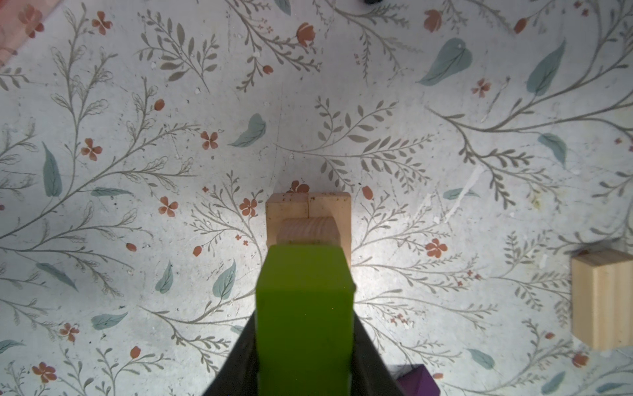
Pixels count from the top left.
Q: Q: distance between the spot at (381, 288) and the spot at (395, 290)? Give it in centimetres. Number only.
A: 1.0
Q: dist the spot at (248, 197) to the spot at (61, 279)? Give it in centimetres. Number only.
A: 16.1
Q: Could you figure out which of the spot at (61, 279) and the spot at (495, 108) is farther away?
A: spot at (61, 279)
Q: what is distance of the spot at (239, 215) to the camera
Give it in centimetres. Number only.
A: 15.9
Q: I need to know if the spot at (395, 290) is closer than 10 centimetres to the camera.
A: no
